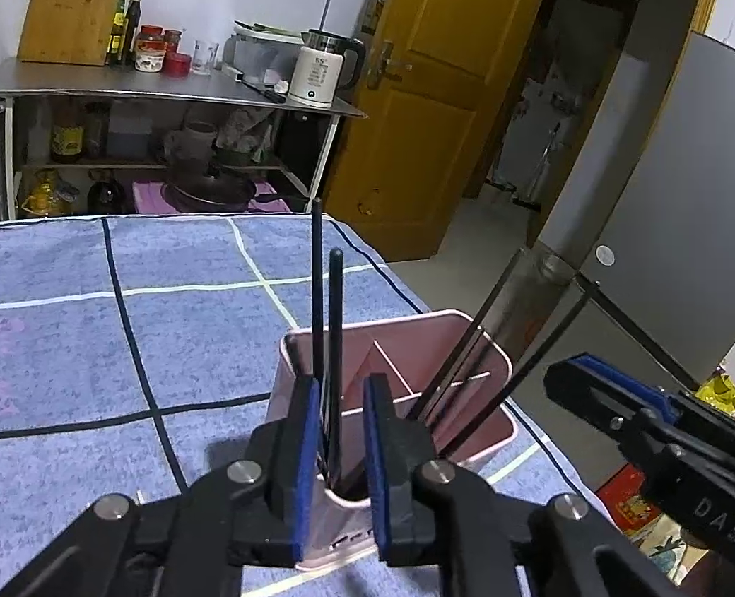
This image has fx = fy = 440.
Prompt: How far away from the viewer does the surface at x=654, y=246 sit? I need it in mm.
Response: Somewhere near 928 mm.

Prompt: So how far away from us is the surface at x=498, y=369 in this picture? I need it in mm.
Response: Approximately 287 mm.

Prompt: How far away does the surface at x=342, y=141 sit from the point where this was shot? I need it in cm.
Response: Depth: 151.9 cm.

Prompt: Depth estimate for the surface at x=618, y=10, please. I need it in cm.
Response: Maybe 215.7 cm.

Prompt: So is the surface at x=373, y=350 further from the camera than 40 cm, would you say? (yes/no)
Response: No

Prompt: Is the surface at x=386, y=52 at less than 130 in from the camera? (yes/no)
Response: Yes

